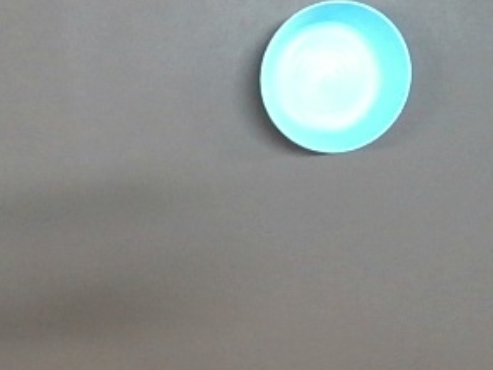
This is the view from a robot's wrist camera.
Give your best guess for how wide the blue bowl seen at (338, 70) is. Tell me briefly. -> 4.8 inches or so.
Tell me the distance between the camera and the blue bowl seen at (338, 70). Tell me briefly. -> The depth is 22.3 inches.
